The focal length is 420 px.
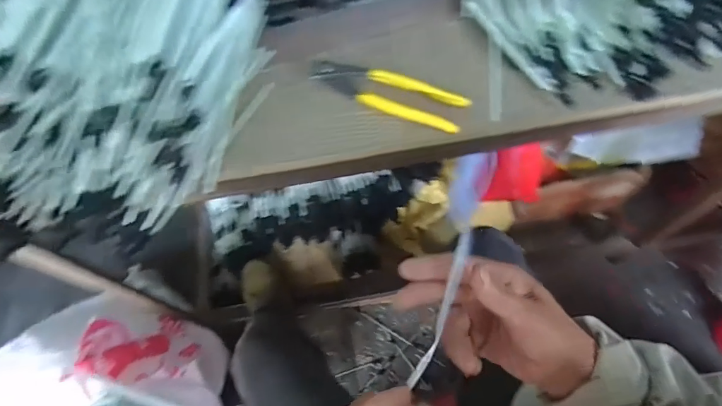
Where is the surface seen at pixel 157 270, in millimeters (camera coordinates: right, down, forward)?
(-614, 205, 1284)

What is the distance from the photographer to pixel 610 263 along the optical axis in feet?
3.65

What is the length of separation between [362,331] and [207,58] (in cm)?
86.6

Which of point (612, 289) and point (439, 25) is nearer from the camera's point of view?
point (439, 25)

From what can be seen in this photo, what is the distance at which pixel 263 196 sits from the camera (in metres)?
0.95

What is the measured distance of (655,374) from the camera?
0.29m

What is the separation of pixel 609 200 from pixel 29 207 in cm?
133.3

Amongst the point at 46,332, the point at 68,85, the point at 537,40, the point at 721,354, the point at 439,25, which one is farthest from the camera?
the point at 721,354

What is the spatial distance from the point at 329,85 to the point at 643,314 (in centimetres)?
107.2

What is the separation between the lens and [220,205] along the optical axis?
1134 millimetres

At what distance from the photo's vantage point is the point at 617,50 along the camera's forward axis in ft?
1.39

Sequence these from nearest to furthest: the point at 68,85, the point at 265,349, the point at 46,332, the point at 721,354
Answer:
1. the point at 68,85
2. the point at 265,349
3. the point at 46,332
4. the point at 721,354

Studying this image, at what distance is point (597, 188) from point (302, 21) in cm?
95.3

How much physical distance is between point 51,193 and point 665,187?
5.132ft

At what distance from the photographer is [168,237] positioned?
130.6cm

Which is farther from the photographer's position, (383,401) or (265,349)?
(265,349)

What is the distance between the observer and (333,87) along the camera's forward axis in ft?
1.47

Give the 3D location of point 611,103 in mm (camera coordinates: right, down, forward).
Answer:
(261, -104, 429)

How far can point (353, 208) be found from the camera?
100.5 centimetres

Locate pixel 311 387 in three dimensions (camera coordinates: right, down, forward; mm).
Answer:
(-63, 237, 536)

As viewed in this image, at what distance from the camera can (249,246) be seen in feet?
3.40

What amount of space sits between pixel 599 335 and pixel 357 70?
0.33 metres

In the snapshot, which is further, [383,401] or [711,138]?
[711,138]
